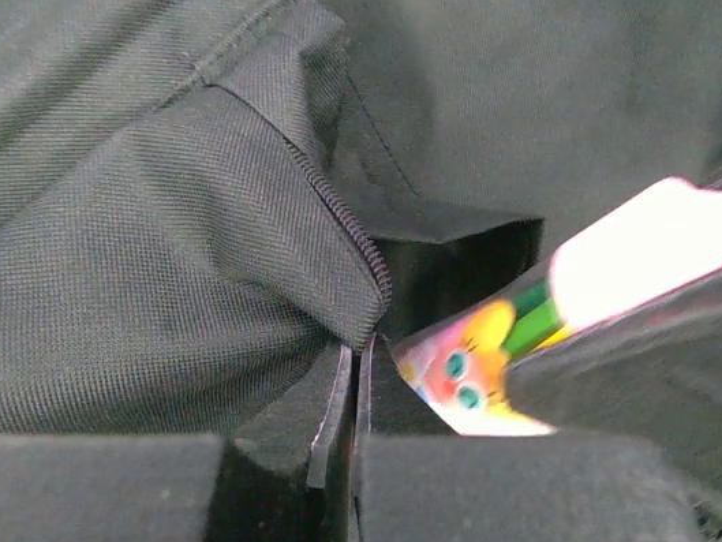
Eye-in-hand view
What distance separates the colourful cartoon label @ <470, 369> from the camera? 5.3 inches
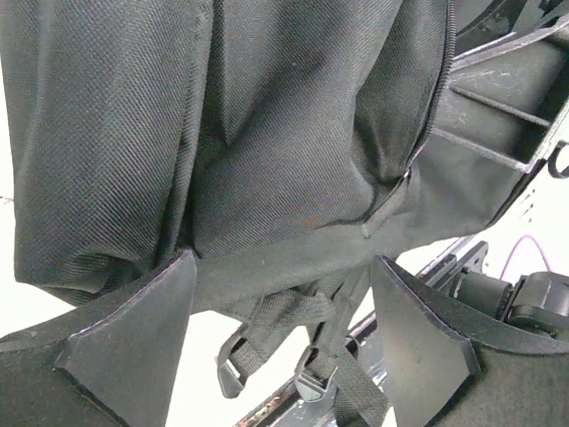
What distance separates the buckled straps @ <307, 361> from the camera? 12.0 inches
